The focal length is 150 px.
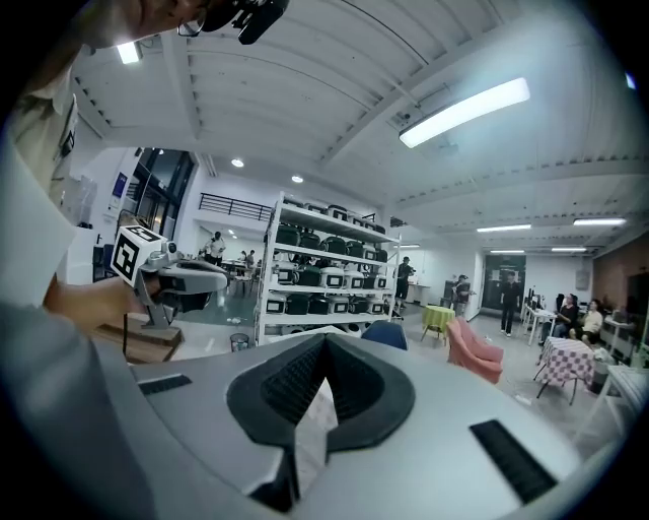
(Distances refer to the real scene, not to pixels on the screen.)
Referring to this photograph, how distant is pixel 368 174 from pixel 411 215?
1.76 meters

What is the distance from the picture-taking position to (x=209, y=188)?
5.90 m

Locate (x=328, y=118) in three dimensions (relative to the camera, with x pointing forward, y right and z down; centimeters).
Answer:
(135.4, 0.3, -157.9)

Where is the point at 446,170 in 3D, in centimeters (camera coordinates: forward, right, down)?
(176.0, 177.5, -134.4)

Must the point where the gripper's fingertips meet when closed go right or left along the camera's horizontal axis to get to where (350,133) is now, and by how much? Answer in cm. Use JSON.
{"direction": "right", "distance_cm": 26.7}

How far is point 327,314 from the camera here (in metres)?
1.99

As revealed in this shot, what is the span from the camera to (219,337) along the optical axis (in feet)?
5.72

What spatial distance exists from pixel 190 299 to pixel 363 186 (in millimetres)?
2936

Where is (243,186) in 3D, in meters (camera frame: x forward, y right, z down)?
(6.592, -4.118, -3.624)

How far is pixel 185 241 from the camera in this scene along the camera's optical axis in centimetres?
515.8

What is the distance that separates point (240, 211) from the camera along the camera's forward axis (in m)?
6.70

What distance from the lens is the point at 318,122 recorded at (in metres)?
1.43

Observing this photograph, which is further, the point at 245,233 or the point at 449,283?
the point at 245,233

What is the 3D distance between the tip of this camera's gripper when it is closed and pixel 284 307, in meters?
1.75

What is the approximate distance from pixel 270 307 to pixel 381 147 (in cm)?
242.5

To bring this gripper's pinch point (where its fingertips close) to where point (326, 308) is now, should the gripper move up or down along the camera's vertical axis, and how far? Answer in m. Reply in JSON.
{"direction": "down", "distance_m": 0.581}

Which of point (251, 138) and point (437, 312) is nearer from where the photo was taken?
point (251, 138)

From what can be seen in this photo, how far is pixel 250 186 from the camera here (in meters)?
6.73

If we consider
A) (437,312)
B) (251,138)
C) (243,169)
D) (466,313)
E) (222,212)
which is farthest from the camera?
(222,212)

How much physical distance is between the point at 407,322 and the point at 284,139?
15.271 ft

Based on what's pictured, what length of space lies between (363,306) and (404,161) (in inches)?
88.31

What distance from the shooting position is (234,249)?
22.533 feet

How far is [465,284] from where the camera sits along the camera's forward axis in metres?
3.66

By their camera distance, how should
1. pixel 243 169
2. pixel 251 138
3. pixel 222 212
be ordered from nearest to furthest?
pixel 251 138, pixel 243 169, pixel 222 212

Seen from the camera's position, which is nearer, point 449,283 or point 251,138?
point 251,138

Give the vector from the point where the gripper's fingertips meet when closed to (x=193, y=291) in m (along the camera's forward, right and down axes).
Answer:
(0.071, -0.187, -0.007)

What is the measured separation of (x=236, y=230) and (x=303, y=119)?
683.6 cm
